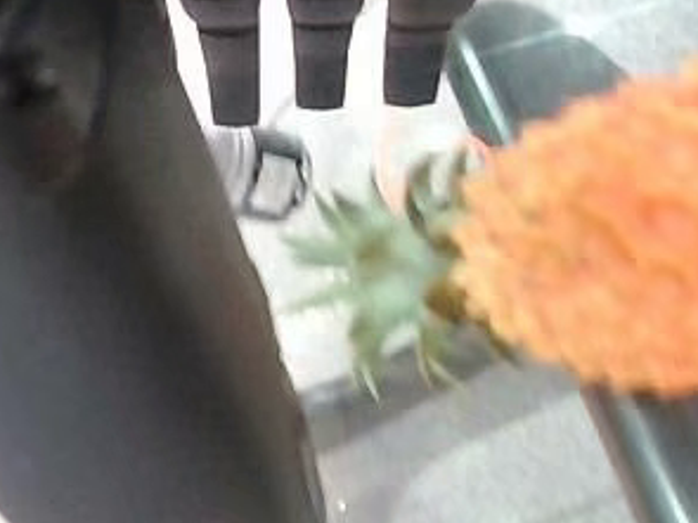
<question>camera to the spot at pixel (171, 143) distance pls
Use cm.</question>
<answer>6.0 cm</answer>
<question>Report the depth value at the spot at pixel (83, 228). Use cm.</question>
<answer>5.3 cm</answer>
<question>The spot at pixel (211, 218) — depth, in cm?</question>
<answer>6.9 cm</answer>
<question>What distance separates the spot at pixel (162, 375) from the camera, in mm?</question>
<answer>65 mm</answer>
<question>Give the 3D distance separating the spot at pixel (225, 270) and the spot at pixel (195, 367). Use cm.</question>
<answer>1.0 cm</answer>
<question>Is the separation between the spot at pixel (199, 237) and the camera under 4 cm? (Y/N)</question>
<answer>N</answer>
